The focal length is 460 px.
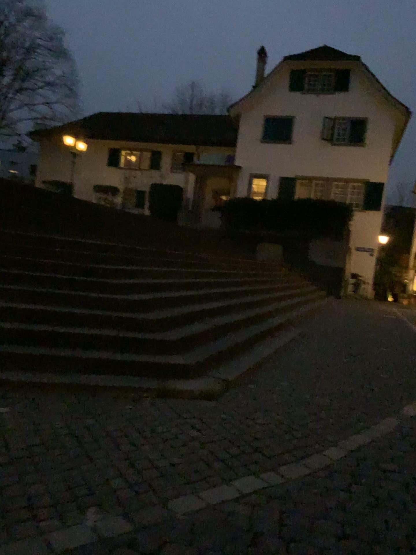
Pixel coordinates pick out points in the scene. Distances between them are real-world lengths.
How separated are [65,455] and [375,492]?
6.14 feet

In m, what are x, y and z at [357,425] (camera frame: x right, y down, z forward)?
(1.27, 1.29, 3.89)

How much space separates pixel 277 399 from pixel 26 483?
245cm

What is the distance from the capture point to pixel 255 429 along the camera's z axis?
355 centimetres

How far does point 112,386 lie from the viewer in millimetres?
3994

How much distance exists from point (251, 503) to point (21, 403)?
193cm

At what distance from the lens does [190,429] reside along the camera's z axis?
11.1ft

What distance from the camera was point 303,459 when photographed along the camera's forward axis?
3.16 meters

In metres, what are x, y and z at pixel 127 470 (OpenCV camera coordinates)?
(-0.47, 1.17, 2.71)

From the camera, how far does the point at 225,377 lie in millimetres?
4520

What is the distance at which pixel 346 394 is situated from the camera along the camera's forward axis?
183 inches

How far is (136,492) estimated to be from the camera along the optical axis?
8.22 ft

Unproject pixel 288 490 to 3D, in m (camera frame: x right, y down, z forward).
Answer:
(0.48, 1.29, 2.72)

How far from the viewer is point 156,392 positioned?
13.1ft

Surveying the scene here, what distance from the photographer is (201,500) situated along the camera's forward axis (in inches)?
98.4
